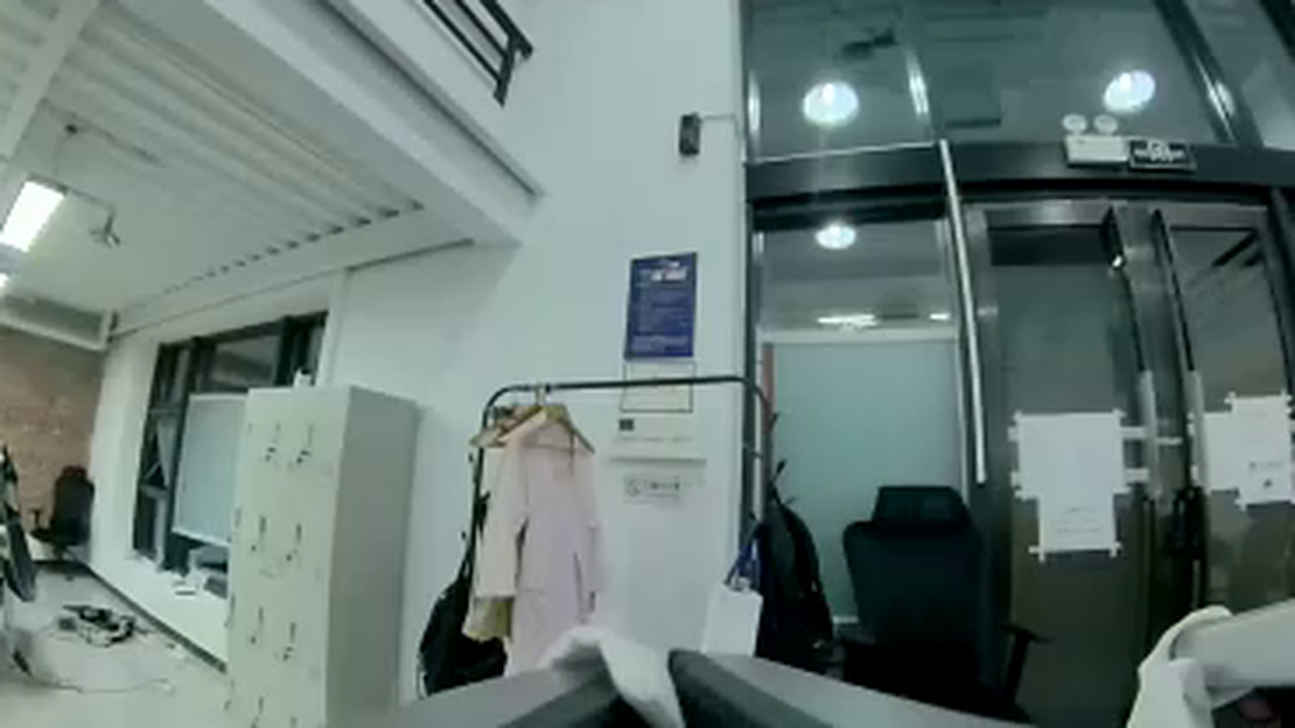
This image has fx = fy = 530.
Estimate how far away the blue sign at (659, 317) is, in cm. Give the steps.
Actual span ≈ 48.2 cm
Edges: (659, 257), (659, 362)
Span in pixels = 362 − 257 = 105 px
Depth = focal length × actual span ÷ span in pixels = 530 × 48.2 ÷ 105 = 243.3 cm
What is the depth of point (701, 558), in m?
2.039
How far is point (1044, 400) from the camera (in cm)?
194.4
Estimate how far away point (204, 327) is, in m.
3.534
